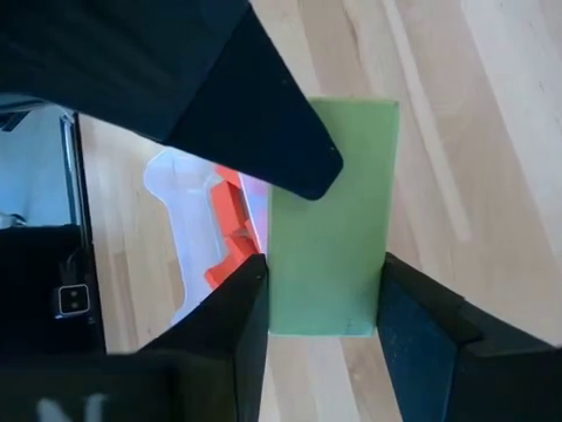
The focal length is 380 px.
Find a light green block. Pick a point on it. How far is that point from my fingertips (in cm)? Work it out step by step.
Where the fingertips would meet: pixel (324, 275), depth ≈ 10.9 cm
Light green block: pixel (329, 230), depth ≈ 9.2 cm
Forward = object depth - fingertip depth = 9.2 - 10.9 = -1.7 cm
Right of the fingertips ≈ 0.0 cm
Down from the fingertips ≈ -1.4 cm
Straight-line distance = sqrt(forward^2 + right^2 + down^2) = sqrt((-1.7)^2 + 0.0^2 + (-1.4)^2) = 2.2 cm
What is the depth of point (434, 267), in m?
0.319
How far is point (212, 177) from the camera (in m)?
0.457
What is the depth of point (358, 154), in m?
0.089
